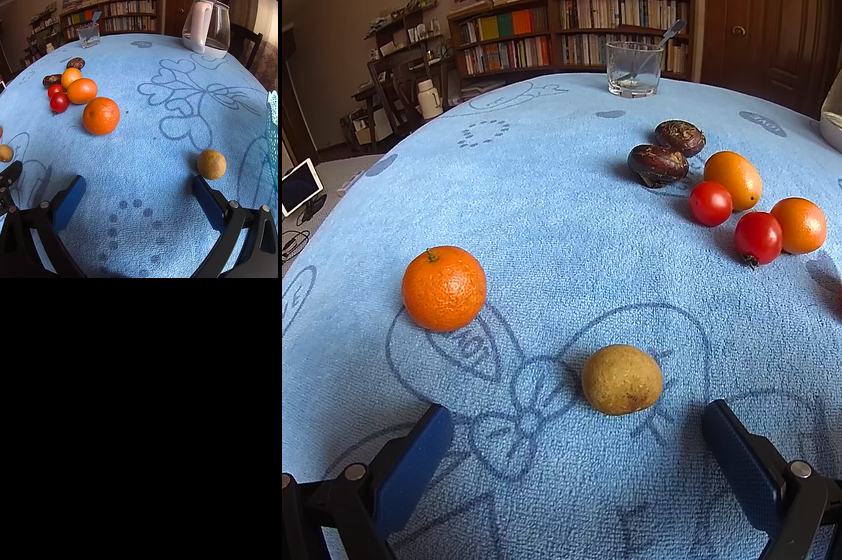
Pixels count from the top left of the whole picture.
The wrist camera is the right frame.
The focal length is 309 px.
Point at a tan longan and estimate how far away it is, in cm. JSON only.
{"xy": [622, 379], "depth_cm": 9.5}
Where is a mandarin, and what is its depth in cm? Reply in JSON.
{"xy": [444, 288], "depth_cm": 11.4}
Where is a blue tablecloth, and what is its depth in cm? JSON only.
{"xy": [561, 248], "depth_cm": 15.7}
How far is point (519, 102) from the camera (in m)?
0.30
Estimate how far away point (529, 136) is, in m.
0.23
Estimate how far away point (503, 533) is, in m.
0.08
